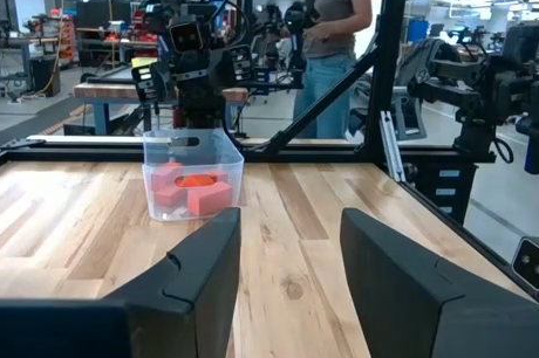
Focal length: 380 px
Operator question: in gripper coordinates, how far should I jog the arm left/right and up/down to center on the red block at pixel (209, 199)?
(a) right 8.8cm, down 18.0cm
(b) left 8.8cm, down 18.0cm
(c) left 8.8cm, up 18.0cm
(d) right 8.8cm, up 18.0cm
b
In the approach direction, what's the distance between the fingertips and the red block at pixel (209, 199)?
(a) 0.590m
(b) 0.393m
b
